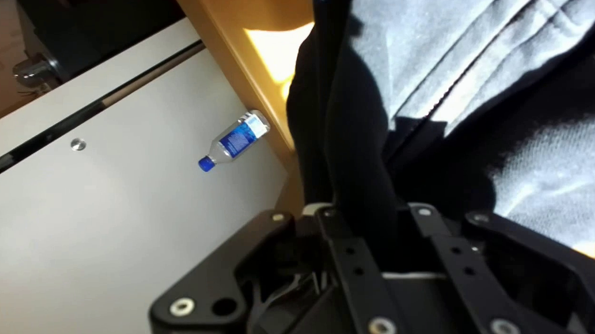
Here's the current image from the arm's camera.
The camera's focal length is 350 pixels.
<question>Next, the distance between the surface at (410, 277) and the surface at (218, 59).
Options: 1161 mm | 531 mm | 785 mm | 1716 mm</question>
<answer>785 mm</answer>
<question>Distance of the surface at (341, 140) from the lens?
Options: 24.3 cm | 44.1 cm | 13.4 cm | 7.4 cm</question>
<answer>13.4 cm</answer>
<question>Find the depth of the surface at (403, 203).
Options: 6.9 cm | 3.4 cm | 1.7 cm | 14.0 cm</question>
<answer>14.0 cm</answer>
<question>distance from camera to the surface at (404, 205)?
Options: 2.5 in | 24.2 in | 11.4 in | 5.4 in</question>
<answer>5.4 in</answer>
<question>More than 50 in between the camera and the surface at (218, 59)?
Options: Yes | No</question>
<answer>No</answer>
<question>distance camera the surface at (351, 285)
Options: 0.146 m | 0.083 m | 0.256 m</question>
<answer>0.083 m</answer>
